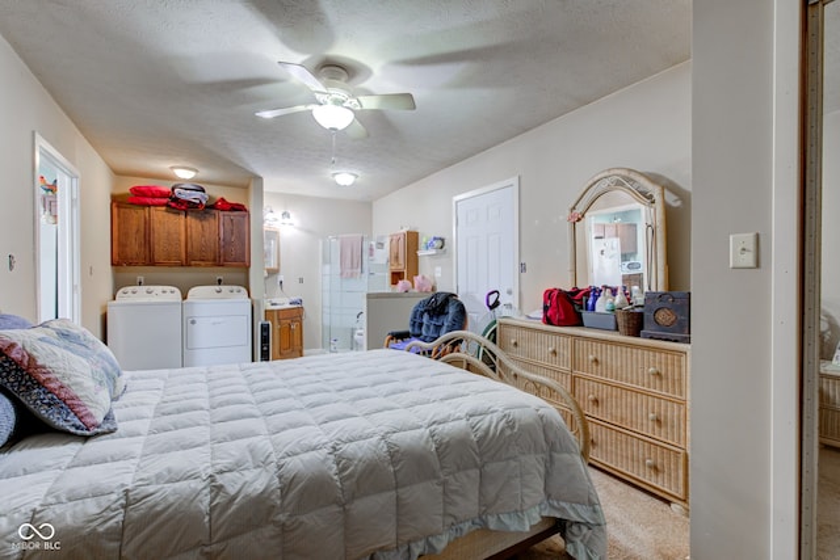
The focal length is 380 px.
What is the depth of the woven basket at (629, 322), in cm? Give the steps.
Edge pixels: (628, 307), (628, 336)
Actual span ≈ 16.8 cm
Apparent span = 336 - 307 = 29 px
Depth = focal length · actual span / apparent span = 380 · 16.8 / 29 = 220.1 cm
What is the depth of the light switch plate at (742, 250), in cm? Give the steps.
Edge pixels: (743, 233), (743, 268)
Actual span ≈ 11.7 cm
Apparent span = 268 - 233 = 35 px
Depth = focal length · actual span / apparent span = 380 · 11.7 / 35 = 127.0 cm
